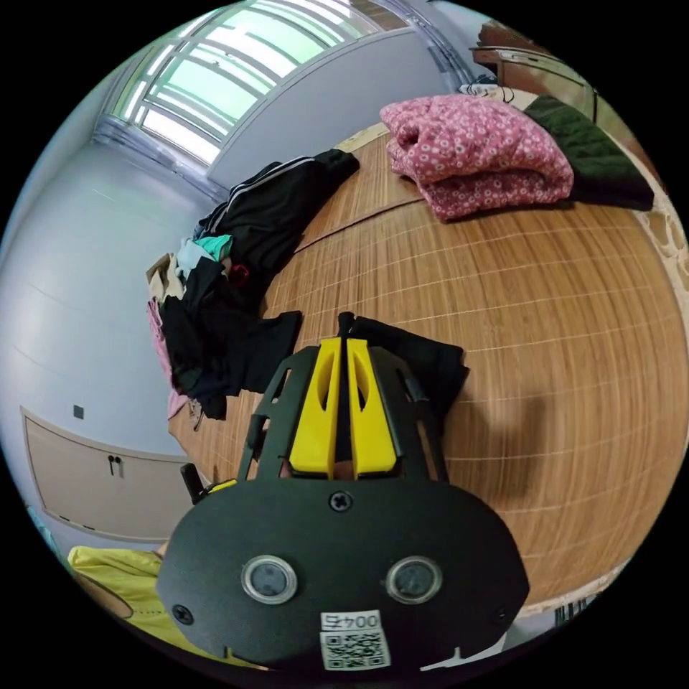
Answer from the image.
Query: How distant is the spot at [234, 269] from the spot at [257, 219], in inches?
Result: The distance is about 7.5 inches.
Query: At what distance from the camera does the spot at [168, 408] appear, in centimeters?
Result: 100.7 centimeters, roughly.
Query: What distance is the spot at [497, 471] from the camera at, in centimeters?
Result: The depth is 17.4 centimeters.
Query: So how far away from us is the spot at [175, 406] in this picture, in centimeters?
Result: About 95.2 centimeters.
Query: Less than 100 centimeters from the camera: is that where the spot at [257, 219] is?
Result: Yes.
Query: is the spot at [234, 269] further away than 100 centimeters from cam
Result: No.
